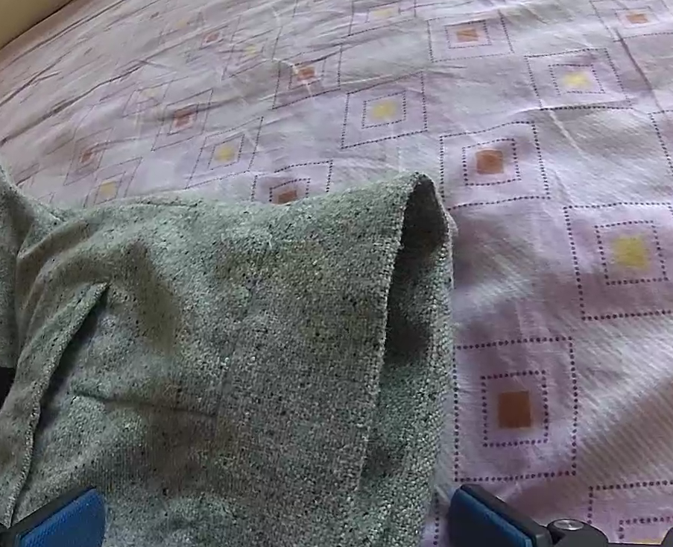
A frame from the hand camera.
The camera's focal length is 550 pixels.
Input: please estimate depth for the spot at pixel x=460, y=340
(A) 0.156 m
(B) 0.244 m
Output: A
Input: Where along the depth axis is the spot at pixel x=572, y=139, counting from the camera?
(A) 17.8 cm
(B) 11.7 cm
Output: A
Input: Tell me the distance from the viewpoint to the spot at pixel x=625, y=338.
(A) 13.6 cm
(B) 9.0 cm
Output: A
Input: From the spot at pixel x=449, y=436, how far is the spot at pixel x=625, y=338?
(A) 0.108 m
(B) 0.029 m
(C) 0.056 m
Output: C
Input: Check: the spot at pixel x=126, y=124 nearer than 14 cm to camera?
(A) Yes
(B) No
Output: B
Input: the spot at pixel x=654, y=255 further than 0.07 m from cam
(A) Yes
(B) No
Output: A
